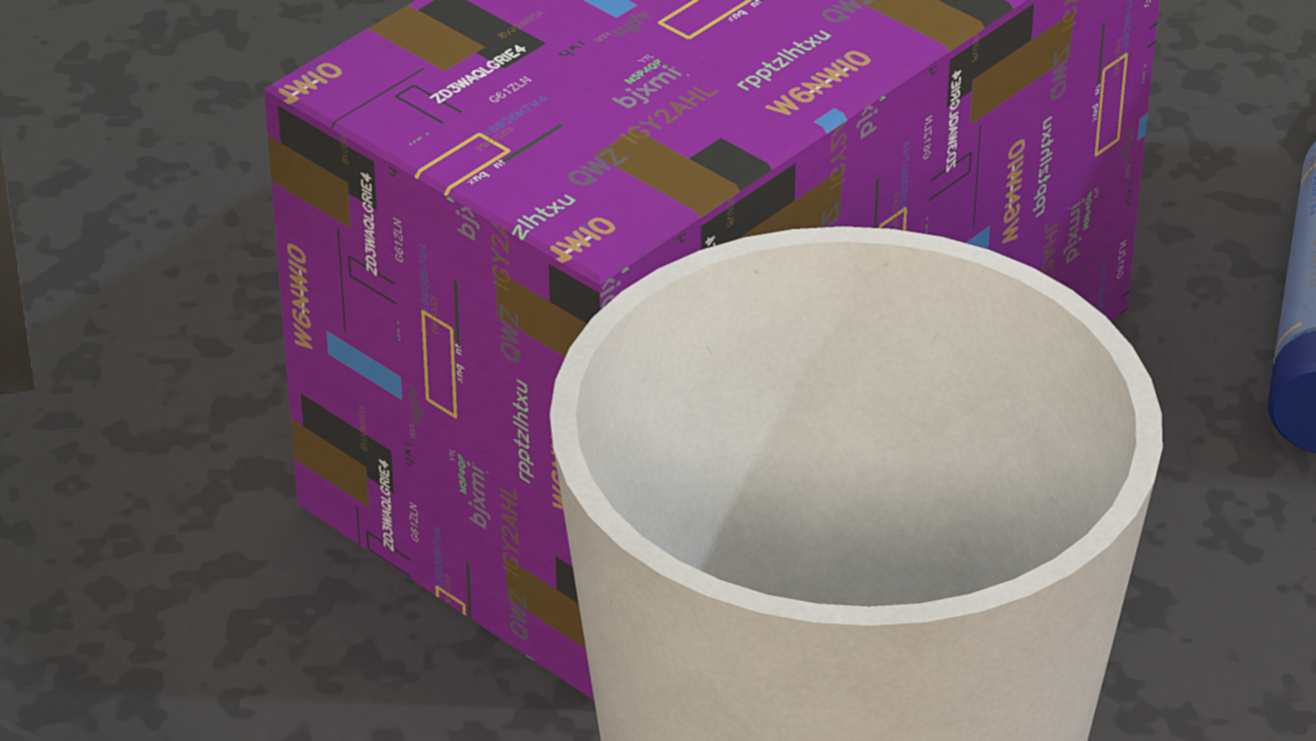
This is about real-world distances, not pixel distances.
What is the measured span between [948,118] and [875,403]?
0.080 meters

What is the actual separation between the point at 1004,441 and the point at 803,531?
32 mm

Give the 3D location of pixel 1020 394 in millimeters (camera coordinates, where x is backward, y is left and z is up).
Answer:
(-467, -45, -3)

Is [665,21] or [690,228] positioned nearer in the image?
[690,228]

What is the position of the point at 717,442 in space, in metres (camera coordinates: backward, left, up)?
(-0.477, -0.008, -0.009)

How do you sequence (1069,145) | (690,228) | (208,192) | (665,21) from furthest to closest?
(208,192), (1069,145), (665,21), (690,228)

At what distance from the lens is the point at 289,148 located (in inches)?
21.00

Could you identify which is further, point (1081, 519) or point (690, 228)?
point (690, 228)

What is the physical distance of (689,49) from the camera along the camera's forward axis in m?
0.537

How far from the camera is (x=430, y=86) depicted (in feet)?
1.739

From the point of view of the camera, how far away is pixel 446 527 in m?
0.554

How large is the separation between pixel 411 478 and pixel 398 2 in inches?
6.25

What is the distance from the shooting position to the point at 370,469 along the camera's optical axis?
561mm

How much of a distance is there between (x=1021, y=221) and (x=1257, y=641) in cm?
7.4

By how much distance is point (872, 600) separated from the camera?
1.627 feet

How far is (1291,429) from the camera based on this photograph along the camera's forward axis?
589 mm

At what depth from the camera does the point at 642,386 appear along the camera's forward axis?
0.463 m
